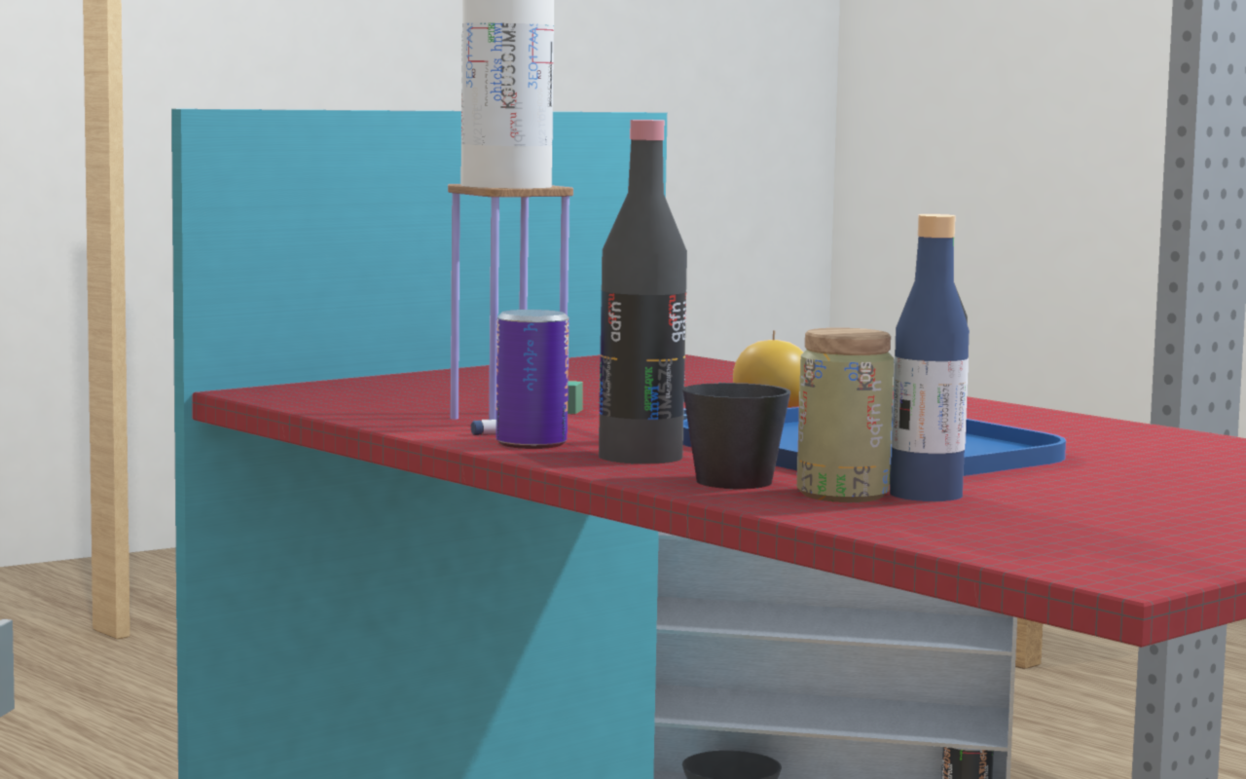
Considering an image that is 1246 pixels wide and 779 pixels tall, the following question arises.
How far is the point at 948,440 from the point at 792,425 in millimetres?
385

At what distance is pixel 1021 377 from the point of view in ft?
19.827

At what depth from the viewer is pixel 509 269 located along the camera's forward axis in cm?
257.3

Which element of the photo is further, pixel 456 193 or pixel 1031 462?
pixel 456 193

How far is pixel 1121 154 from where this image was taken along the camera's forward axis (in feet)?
18.660

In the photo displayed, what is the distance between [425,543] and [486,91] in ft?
2.213

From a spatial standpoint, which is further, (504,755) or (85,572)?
(85,572)

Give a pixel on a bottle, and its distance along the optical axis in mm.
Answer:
[931, 374], 1752 mm

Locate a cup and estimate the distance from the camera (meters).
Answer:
(735,432), 1.790 meters

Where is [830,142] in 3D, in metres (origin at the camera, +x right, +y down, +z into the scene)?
(0.635, -0.754, 6.628)

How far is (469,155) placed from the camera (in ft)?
6.814

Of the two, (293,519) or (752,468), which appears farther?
(293,519)

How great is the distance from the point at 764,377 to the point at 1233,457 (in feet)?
1.524

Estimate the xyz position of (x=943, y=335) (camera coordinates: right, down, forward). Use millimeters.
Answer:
(259, -44, 1747)

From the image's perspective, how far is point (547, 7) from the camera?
206.4cm

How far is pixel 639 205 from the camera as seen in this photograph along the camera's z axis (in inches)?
74.89

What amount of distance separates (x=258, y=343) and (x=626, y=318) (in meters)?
0.600

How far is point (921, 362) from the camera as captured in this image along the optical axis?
69.00 inches

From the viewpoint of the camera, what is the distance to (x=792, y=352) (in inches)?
86.60
